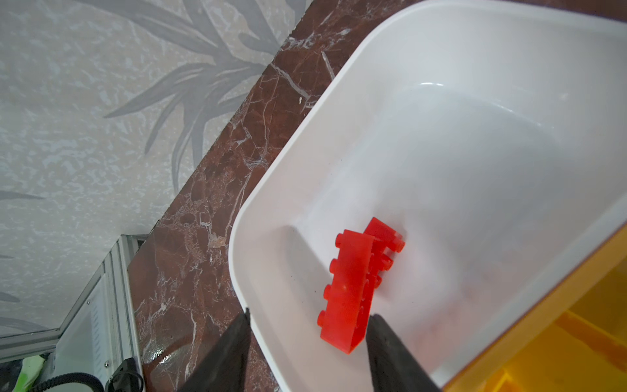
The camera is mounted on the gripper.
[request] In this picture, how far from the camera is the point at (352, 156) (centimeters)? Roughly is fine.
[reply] Around 22 centimeters.
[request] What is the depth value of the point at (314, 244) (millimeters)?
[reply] About 220 millimeters from the camera.
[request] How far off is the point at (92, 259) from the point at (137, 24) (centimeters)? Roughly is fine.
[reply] Somewhere around 43 centimeters.
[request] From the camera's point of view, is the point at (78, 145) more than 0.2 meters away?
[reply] yes
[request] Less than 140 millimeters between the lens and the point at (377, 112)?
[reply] no
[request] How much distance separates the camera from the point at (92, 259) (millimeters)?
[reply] It's 451 millimeters away.
